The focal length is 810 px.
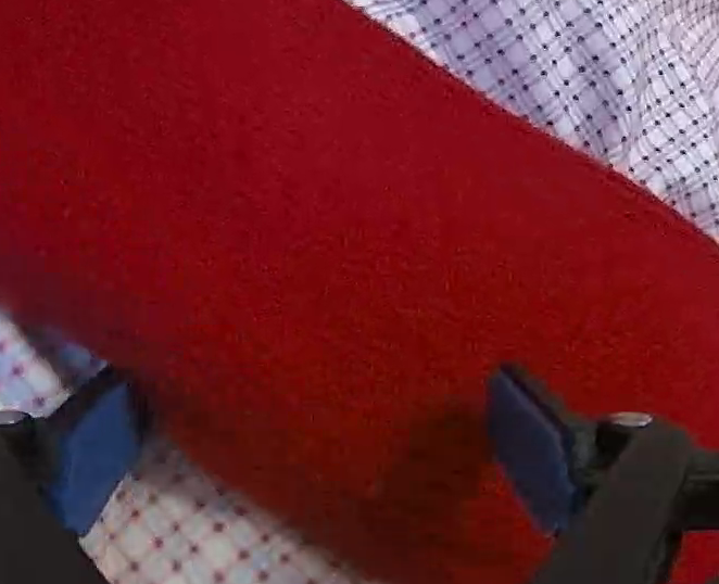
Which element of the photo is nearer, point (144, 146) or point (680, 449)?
point (680, 449)

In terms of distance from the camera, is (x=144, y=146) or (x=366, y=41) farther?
(x=366, y=41)

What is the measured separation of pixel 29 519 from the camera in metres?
0.08

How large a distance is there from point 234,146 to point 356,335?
4.4 centimetres

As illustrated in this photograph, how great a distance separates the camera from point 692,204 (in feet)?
0.79

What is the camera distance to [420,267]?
0.16m

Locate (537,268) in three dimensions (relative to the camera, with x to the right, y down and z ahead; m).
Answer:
(0.039, -0.005, 0.177)

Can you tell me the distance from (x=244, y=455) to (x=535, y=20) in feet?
0.52

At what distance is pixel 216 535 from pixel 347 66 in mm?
107

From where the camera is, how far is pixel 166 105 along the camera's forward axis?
151 mm

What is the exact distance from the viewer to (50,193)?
0.13 meters

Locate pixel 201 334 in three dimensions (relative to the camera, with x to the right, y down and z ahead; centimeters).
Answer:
(-2.7, 0.8, 13.8)

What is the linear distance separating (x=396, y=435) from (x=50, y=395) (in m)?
0.06

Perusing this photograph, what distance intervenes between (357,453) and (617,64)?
6.09 inches

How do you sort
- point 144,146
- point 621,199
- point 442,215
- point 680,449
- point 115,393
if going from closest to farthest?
1. point 680,449
2. point 115,393
3. point 144,146
4. point 442,215
5. point 621,199

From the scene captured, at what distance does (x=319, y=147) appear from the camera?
0.543 ft

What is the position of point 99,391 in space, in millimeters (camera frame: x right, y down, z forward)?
(-41, 16, 123)

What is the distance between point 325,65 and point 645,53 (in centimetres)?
12.4

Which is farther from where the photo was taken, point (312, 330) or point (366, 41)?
point (366, 41)

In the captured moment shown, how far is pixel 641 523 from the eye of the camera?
3.18 inches

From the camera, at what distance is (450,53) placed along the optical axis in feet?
0.77

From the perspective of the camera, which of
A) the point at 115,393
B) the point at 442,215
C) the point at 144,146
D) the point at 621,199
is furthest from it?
the point at 621,199

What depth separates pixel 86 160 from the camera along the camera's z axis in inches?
5.42
